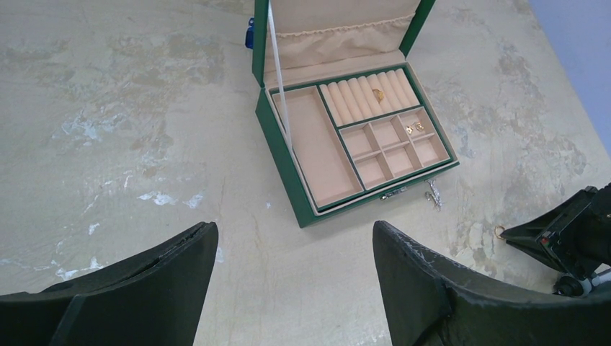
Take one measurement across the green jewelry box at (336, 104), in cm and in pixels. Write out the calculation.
Real size ≈ 23.8 cm
Edges: (258, 117), (424, 91)
Size in the image = √((424 − 258)² + (117 − 91)²) = 168 px
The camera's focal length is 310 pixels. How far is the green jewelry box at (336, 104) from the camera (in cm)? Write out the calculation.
Distance from the camera = focal length × real size ÷ size in the image = 310 × 23.8 ÷ 168 = 43.9 cm
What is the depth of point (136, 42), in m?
0.406
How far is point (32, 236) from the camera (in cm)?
31.1
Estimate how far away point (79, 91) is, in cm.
36.7
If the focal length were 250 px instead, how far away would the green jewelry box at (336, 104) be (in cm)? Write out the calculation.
Distance from the camera = focal length × real size ÷ size in the image = 250 × 23.8 ÷ 168 = 35.4 cm
